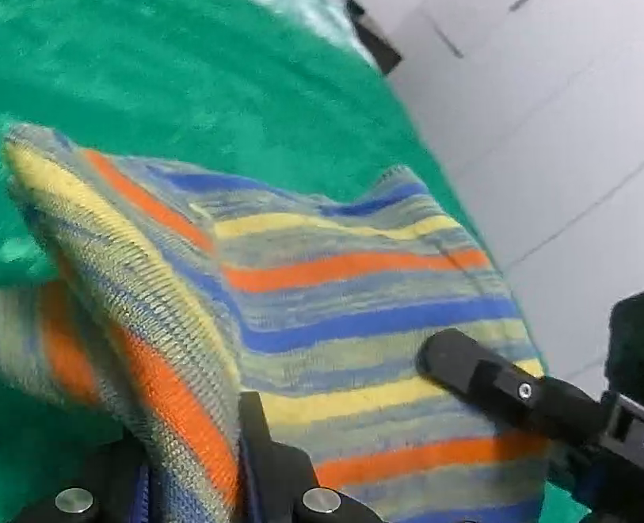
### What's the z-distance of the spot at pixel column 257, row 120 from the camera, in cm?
52.3 cm

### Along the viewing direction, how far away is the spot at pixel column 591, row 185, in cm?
134.7 cm

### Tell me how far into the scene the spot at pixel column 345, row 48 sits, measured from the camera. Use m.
1.053 m

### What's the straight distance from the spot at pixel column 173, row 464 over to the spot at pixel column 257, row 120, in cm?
48.3 cm

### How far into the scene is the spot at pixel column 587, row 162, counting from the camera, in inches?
53.9 in

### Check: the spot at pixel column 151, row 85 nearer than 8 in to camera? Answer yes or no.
no

